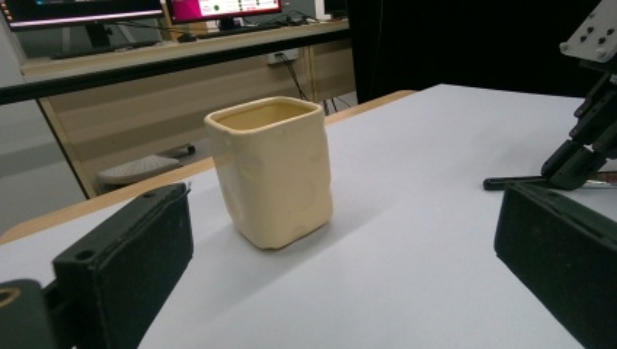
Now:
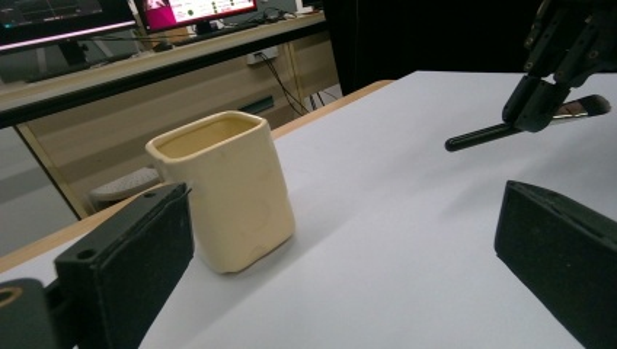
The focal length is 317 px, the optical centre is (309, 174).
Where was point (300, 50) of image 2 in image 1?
[319, 55]
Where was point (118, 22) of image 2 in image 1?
[144, 10]
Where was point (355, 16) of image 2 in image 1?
[378, 27]
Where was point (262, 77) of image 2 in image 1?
[280, 78]
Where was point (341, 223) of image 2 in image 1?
[375, 214]
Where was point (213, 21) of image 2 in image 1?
[237, 18]
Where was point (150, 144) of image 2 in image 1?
[208, 118]
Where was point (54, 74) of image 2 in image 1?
[79, 54]
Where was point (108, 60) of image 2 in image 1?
[132, 45]
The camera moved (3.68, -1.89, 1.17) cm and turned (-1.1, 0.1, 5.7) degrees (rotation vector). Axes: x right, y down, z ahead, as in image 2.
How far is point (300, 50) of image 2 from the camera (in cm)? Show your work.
Match in image 1: (319, 55)
Lens distortion: small
With the camera's turn undone = (319, 55) rotated by (1.1, -0.1, -5.7) degrees = (306, 48)
Shift in x = 306 - 300 = 6 px, too small to triangulate
Depth: about 174.5 cm
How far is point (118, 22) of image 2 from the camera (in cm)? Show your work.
Match in image 1: (144, 10)
Lens distortion: small
With the camera's turn undone = (144, 10) rotated by (1.1, -0.1, -5.7) degrees = (126, 20)
Shift in x = 126 - 118 = 8 px, too small to triangulate
Depth: about 152.5 cm
